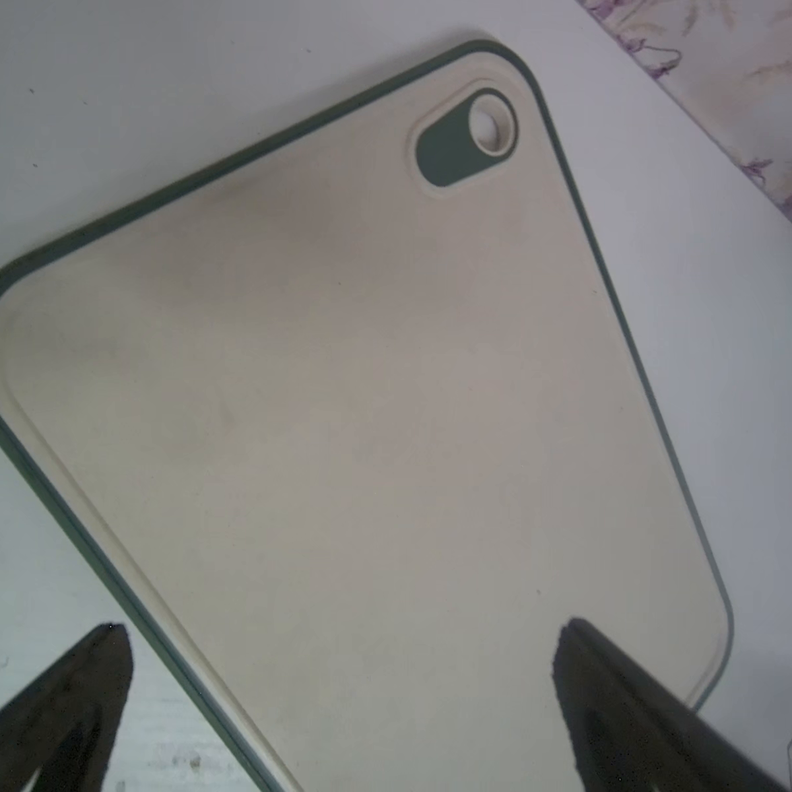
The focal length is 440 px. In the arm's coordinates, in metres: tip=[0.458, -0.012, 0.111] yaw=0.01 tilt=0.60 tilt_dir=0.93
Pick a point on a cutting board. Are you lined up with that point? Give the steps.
Cutting board: pixel (305, 383)
Spot straight below the gripper: (257, 518)
Gap right in the image ≈ 0.022 m
Gap up in the image ≈ 0.053 m
Image right, in the arm's axes = (cos(yaw), sin(yaw)) = (cos(0.01), sin(0.01)) = (1.000, 0.010)
Image up, in the arm's axes = (-sin(yaw), cos(yaw)) = (-0.010, 1.000)
Move = gap right × image right + gap up × image up = 0.022 × (1.000, 0.010) + 0.053 × (-0.010, 1.000) = (0.021, 0.053) m
Goal = tip + move = (0.458, -0.012) + (0.021, 0.053) = (0.479, 0.041) m
Distance to move = √(0.021² + 0.053²) = 0.057 m
Lined up (within 0.02 m)? 0.057 ≥ 0.02, so no
